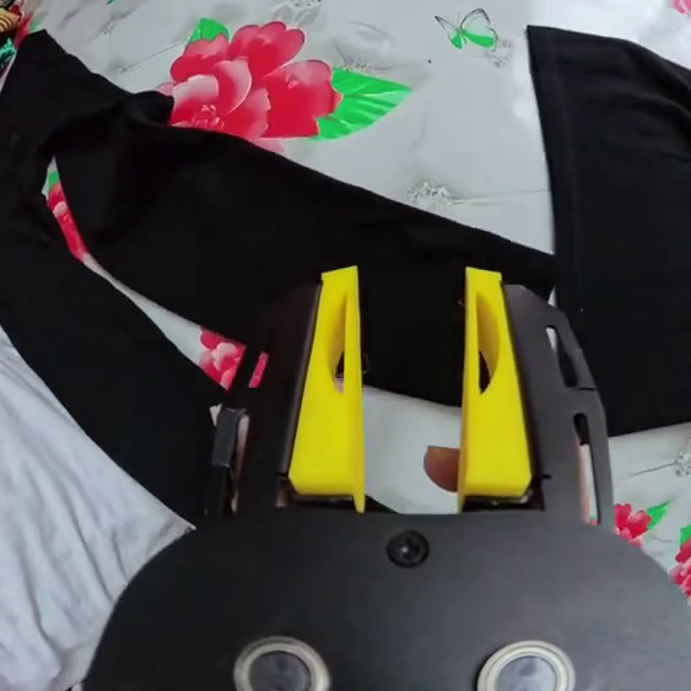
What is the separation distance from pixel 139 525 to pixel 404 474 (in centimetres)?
31.6

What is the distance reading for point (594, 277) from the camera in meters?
0.211

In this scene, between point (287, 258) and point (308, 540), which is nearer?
point (308, 540)

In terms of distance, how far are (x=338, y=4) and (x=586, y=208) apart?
0.304 m

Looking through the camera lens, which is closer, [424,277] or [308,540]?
[308,540]

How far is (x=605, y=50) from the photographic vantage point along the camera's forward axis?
173 millimetres

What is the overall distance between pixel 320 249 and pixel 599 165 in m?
0.235

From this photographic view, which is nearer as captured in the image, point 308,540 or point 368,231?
point 308,540

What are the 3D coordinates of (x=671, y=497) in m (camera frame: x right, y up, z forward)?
(0.298, -0.165, 0.219)

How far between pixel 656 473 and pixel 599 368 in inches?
5.18

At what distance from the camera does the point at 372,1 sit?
0.722ft

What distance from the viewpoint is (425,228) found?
235 millimetres

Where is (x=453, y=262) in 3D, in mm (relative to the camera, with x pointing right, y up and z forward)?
(78, 59, 235)

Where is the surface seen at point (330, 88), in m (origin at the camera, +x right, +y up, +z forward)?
(-0.020, 0.214, 0.240)

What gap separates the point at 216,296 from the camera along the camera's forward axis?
0.920ft

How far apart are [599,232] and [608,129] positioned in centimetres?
9.4

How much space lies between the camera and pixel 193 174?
0.890 feet

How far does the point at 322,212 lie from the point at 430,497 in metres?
0.241

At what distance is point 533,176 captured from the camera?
21.3 centimetres

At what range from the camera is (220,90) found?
264mm

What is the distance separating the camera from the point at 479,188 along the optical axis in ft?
0.735
